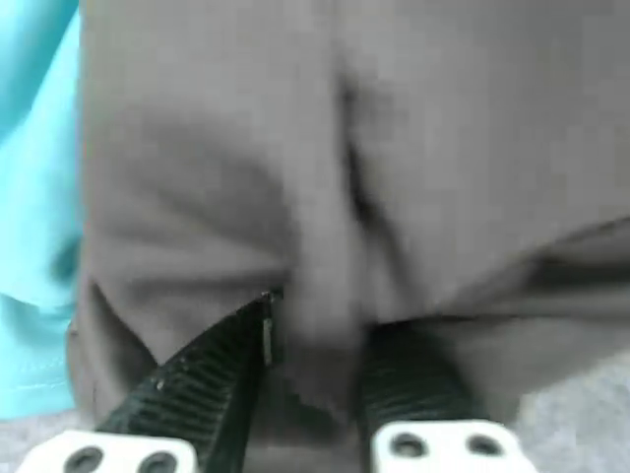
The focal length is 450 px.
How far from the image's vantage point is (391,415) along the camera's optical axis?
10.0 centimetres

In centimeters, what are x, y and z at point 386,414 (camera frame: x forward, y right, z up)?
(10.1, 1.8, -4.1)

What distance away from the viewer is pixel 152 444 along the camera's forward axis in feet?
0.29

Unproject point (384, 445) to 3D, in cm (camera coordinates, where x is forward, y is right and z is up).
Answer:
(8.9, 1.6, -4.2)

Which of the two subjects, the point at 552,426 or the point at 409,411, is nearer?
the point at 409,411

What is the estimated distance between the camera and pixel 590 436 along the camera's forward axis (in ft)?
0.51

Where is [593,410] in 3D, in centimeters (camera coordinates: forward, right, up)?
(15.3, 9.8, -6.1)

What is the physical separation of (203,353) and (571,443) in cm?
13.1

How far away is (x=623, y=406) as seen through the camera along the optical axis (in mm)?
152

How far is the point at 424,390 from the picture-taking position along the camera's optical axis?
0.11 meters

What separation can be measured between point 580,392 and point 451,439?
0.09 m

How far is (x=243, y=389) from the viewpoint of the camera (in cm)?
11.7

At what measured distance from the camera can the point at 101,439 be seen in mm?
91

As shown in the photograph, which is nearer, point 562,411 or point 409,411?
point 409,411

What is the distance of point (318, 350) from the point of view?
0.14 m

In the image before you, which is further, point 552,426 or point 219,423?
point 552,426

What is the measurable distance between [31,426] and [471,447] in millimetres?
148

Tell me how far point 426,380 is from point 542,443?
0.08 meters

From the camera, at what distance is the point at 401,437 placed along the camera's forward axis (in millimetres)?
92

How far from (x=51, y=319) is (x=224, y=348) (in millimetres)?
65
